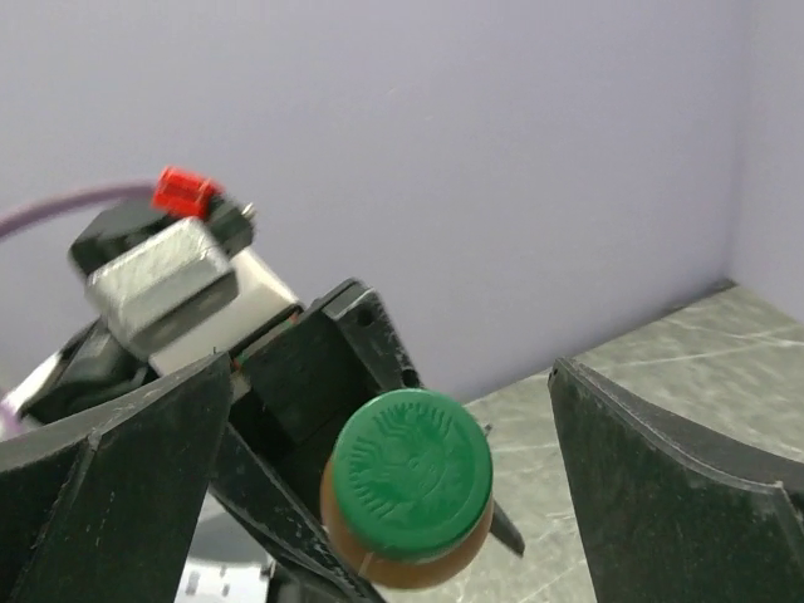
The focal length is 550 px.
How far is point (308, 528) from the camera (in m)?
0.205
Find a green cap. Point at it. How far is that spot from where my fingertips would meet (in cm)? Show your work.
Where the fingertips would meet: pixel (388, 367), depth ≈ 14.9 cm
Green cap: pixel (412, 457), depth ≈ 12.8 cm
Forward = object depth - fingertip depth = 12.8 - 14.9 = -2.1 cm
Right of the fingertips ≈ 0.7 cm
Down from the fingertips ≈ 1.9 cm
Distance = √(forward² + right² + down²) = √((-2.1)² + 0.7² + 1.9²) = 2.9 cm
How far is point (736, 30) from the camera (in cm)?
67.5
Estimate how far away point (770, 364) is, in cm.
71.9
